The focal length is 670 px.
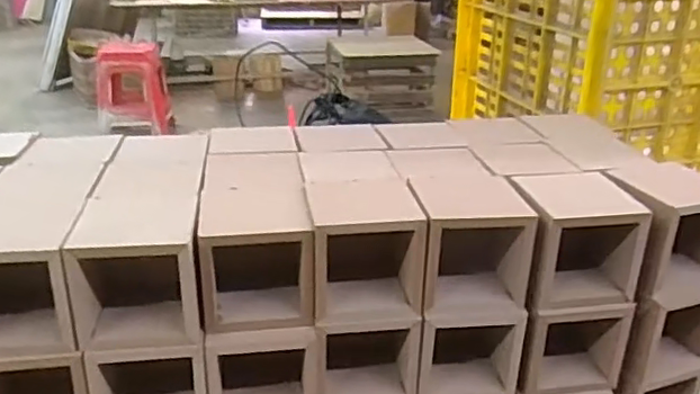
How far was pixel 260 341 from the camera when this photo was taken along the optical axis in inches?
14.37

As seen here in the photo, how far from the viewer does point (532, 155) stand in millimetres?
464

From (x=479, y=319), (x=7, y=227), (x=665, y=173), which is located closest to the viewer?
(x=7, y=227)

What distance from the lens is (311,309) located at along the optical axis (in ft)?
1.220

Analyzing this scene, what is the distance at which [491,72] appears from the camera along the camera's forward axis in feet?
2.878

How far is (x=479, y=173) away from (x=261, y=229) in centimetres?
15.0

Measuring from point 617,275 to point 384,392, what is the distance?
0.515 ft

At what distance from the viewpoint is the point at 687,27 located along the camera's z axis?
2.270 feet

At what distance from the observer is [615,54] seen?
26.46 inches

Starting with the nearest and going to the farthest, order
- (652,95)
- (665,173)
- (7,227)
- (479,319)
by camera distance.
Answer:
1. (7,227)
2. (479,319)
3. (665,173)
4. (652,95)

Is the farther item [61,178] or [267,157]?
[267,157]

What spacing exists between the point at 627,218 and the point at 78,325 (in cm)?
30.3

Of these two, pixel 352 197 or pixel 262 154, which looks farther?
pixel 262 154

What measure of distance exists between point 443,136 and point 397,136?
3.5 centimetres

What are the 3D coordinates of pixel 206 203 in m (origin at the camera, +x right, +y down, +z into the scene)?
(-0.081, 0.004, 0.378)

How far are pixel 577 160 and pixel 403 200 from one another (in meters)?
0.150

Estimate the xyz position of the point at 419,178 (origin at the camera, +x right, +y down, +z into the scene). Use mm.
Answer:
(43, -11, 413)

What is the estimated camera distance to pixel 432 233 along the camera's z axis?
1.189 ft

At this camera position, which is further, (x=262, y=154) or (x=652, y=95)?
(x=652, y=95)

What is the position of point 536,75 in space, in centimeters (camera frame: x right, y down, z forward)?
(21.6, -14.0, 77.3)

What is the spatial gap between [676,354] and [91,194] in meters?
0.392

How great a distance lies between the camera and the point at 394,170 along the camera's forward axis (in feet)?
1.395

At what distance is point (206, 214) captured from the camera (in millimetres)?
364
